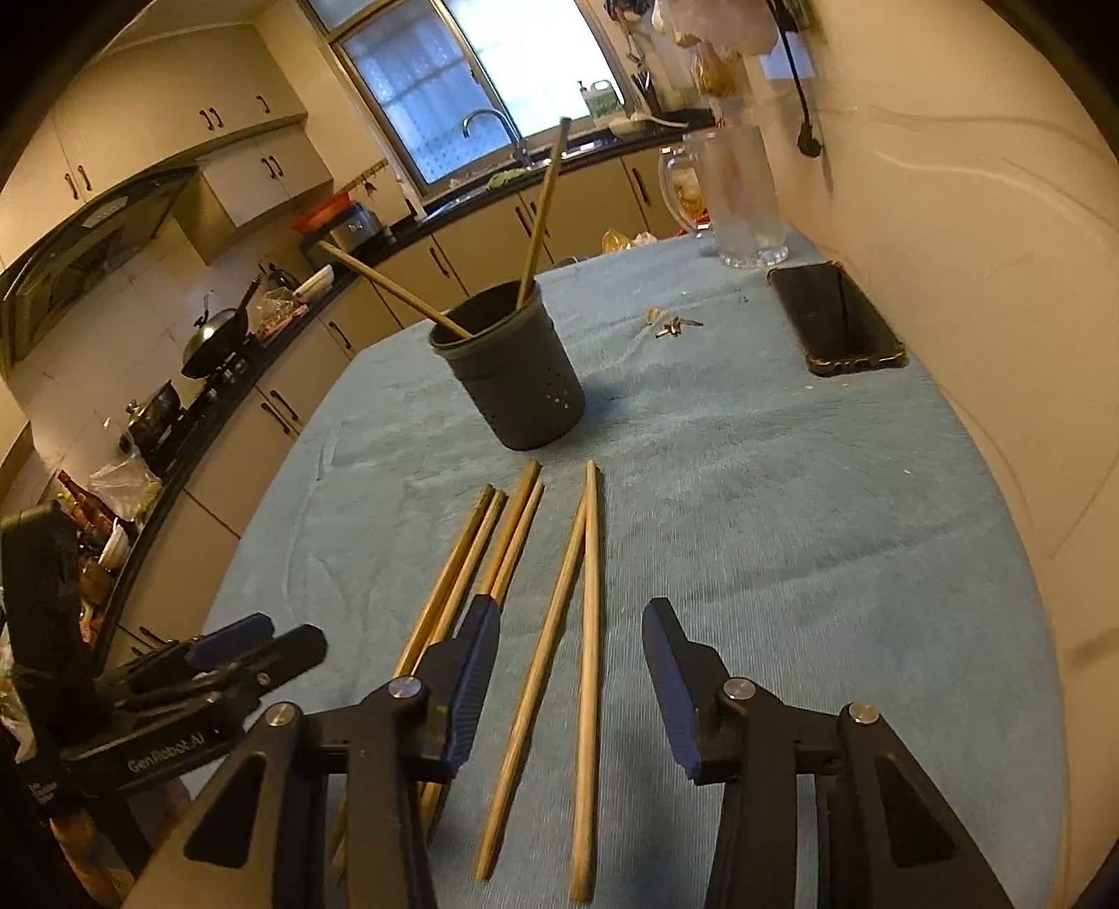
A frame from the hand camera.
(1) Panning a tight window horizontally from the dark phone at (845, 335) toward the light wooden chopstick at (553, 619): is that a pan to the right or left?
Solution: Left
(2) If the pitcher at (728, 159) and the light wooden chopstick at (553, 619) swapped places, would the pitcher at (728, 159) end up farther right in the picture?
Solution: No
